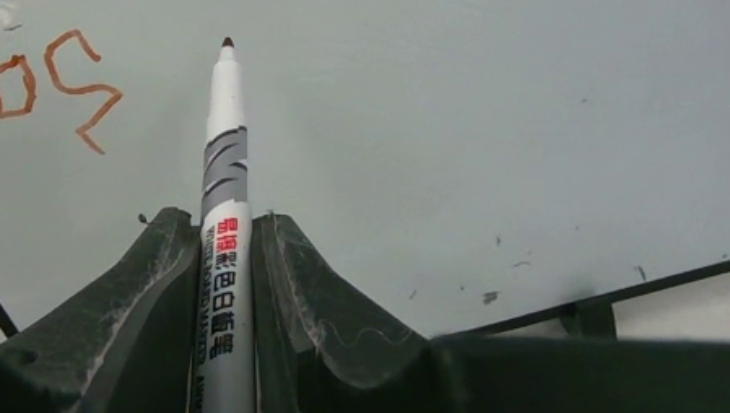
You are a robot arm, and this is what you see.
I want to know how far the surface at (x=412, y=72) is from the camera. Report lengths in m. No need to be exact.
Roughly 0.23m.
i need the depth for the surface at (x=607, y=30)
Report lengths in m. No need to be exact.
Roughly 0.23m.
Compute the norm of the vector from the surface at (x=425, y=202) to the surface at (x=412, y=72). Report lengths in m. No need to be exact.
Roughly 0.05m.
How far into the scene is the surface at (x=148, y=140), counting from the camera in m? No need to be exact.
Roughly 0.22m.
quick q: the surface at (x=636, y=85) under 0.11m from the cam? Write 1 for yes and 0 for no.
0
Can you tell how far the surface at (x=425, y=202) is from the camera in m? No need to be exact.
Roughly 0.26m.
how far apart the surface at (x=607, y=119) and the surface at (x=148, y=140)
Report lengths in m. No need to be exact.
Roughly 0.15m.
